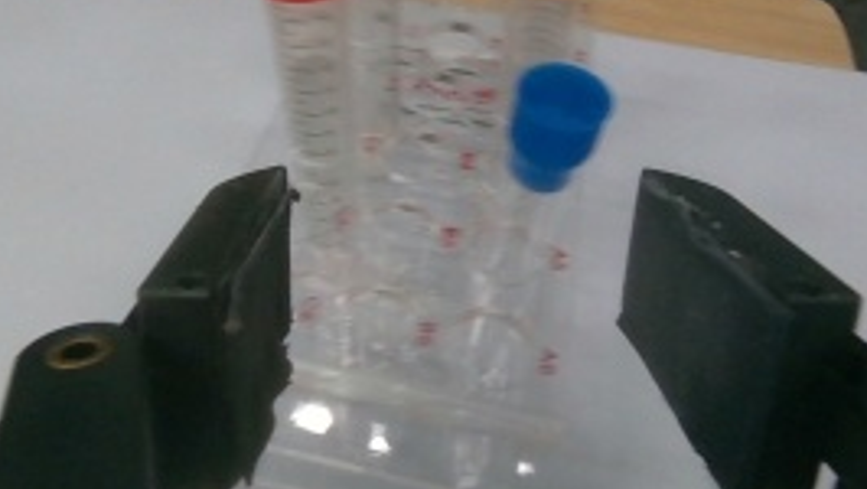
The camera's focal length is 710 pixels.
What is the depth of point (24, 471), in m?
0.05
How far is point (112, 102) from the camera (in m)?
0.29
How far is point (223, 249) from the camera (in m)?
0.08
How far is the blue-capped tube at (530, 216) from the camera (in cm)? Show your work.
True span ≈ 6.3 cm
Endpoints: (495, 395), (562, 62)
Span in pixels = √((562 − 495)² + (395 − 62)²) = 340 px
Distance from the camera = focal length × true span ÷ span in pixels = 710 × 6.3 ÷ 340 = 13.2 cm
